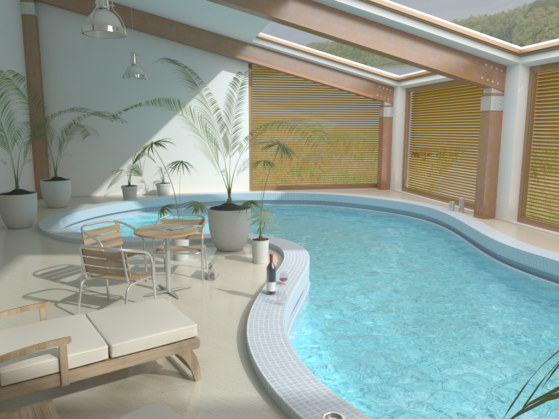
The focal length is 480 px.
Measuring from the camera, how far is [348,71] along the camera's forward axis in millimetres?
13664

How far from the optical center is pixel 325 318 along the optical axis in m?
5.39

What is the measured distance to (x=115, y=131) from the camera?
518 inches

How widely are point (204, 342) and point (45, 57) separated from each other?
36.5 feet

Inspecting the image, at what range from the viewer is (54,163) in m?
12.9

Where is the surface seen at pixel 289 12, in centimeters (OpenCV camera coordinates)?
(18, -345, 846)

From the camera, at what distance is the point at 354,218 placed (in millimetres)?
11447

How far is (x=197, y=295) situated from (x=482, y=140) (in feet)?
23.5

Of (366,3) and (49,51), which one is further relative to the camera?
(49,51)

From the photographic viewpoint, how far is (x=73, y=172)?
42.9ft

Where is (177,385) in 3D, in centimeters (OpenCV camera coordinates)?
(-73, 126, 348)

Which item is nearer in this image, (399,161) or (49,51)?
(49,51)

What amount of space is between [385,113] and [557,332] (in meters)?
10.2

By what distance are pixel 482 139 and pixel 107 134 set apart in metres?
9.40

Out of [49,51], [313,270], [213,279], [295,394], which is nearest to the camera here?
[295,394]

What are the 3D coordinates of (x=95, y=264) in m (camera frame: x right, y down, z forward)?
(-1.78, 0.53, 4.69)

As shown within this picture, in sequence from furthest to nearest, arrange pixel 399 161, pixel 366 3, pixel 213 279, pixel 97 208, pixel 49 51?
pixel 399 161
pixel 49 51
pixel 97 208
pixel 366 3
pixel 213 279

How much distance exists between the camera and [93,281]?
5.86m

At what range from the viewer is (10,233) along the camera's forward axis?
855 cm

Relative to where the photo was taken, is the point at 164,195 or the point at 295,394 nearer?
the point at 295,394

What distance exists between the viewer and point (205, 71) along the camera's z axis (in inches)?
528

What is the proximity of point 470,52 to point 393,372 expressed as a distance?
284 inches

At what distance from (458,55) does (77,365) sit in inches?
345
